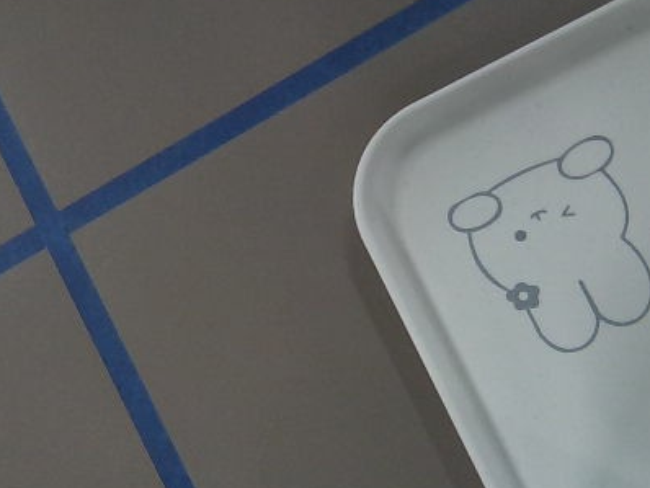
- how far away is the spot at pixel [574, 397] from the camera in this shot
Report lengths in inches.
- Close to 10.1 inches.
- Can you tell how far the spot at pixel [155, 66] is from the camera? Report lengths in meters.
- 0.287 meters, roughly.
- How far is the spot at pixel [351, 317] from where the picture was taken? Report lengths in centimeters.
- Close to 26.9 centimeters.
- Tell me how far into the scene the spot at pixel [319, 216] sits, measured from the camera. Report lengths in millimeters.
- Approximately 274 millimeters.
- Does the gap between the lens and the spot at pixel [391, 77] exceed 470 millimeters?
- no
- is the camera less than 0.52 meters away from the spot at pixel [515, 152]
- yes
